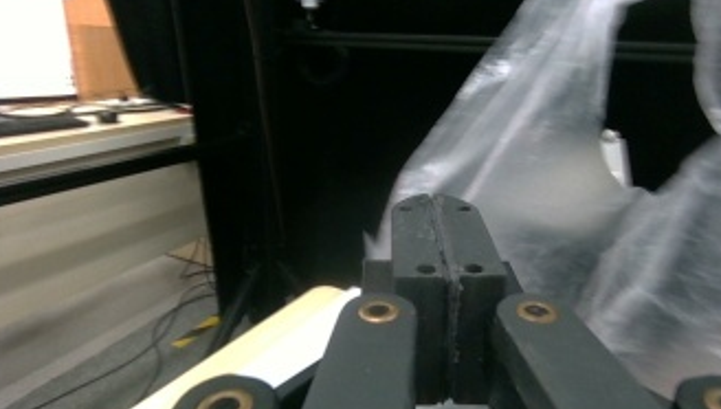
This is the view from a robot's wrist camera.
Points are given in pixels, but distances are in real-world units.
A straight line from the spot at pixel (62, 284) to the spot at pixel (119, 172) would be 0.6 m long.
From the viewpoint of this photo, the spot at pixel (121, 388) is 1.5 m away.
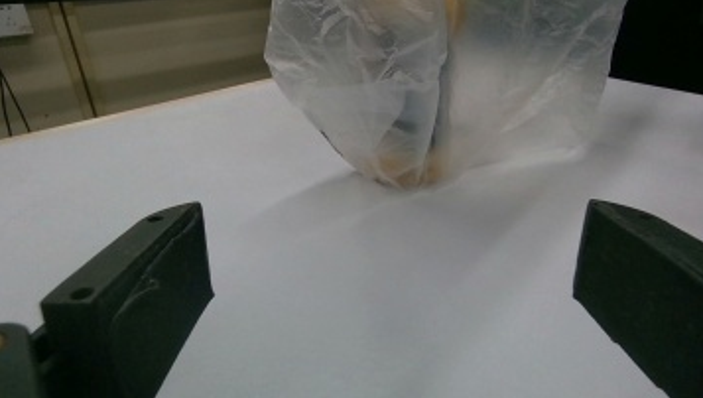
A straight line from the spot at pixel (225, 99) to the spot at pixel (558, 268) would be 0.4 m long.
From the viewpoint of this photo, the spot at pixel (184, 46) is 1.6 m away.
